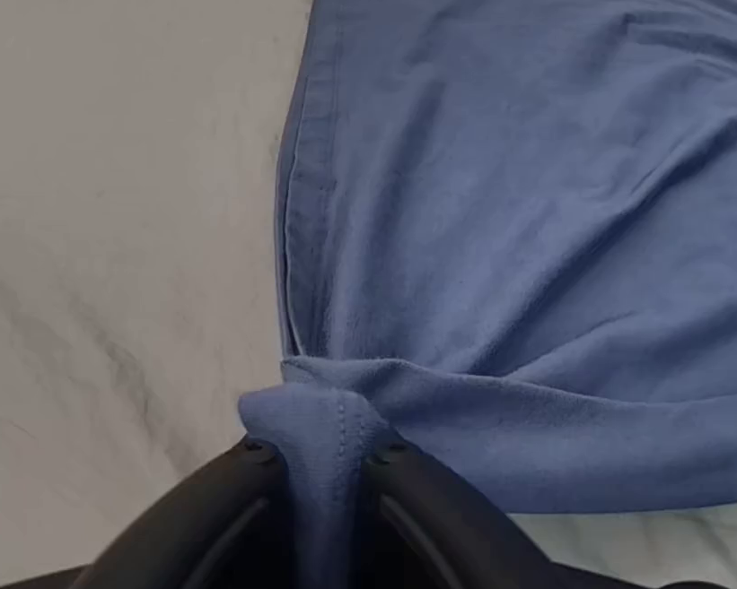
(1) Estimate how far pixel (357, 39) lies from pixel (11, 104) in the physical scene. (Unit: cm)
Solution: The distance is about 29.3cm.
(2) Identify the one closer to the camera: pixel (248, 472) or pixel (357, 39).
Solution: Pixel (248, 472) is nearer the lens.
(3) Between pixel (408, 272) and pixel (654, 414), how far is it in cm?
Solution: Somewhere around 11.7cm.
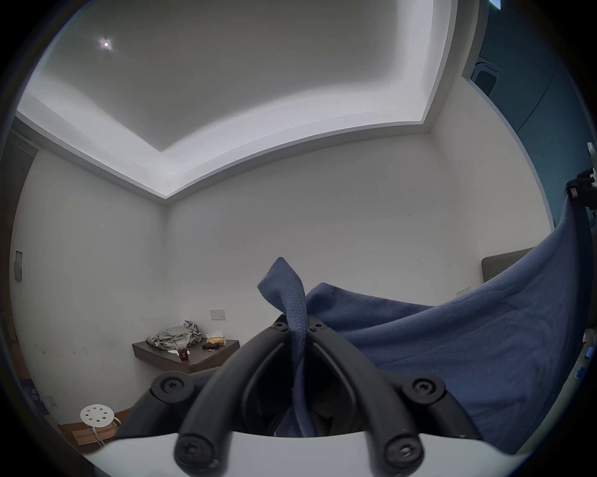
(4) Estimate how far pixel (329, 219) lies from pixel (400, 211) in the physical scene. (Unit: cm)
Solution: The distance is about 59.9cm.
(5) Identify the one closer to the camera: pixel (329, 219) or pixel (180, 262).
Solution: Pixel (329, 219) is nearer the lens.
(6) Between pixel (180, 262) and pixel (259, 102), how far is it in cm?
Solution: Somewhere around 180.5cm.
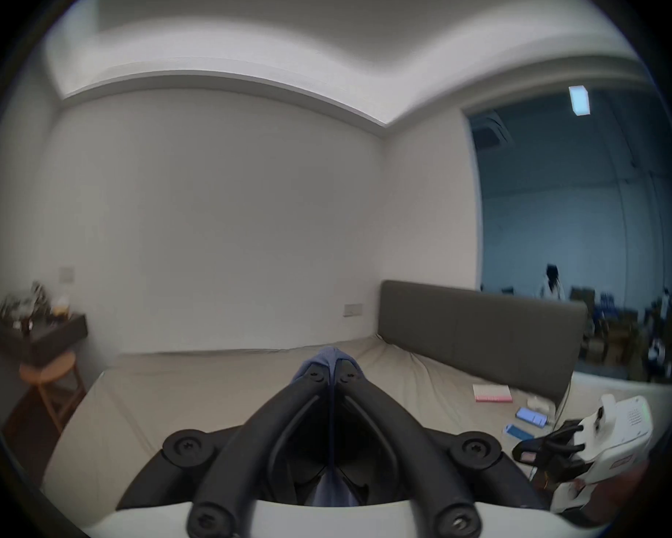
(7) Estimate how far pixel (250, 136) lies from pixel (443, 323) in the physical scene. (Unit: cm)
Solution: The distance is about 178.9cm.
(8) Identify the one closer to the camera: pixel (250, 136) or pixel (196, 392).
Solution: Pixel (196, 392) is nearer the lens.
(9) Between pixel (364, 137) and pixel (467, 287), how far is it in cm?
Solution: Somewhere around 152.8cm.
